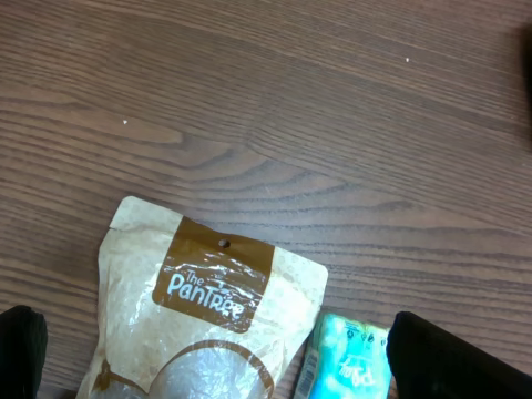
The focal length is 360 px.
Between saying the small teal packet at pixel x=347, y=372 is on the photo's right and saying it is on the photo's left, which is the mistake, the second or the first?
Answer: The second
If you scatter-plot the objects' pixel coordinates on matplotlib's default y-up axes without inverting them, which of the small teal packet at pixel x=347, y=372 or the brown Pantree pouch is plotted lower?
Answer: The brown Pantree pouch
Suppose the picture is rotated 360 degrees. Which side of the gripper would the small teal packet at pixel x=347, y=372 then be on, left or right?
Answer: Right
